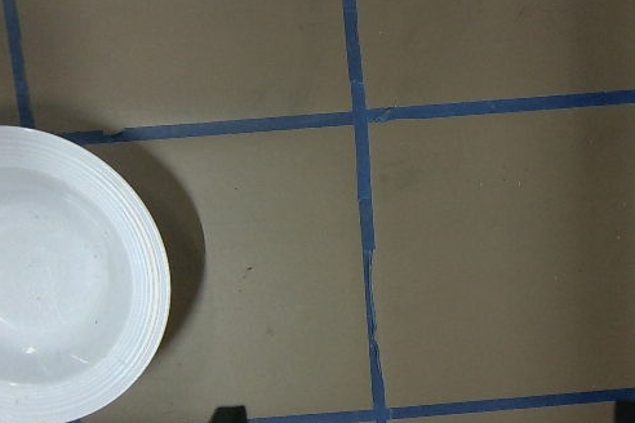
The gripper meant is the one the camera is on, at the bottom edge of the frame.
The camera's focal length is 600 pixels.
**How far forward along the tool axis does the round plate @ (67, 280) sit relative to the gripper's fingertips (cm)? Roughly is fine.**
approx. 30 cm

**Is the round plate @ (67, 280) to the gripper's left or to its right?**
left

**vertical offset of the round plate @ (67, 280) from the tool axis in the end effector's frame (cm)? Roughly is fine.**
3 cm down

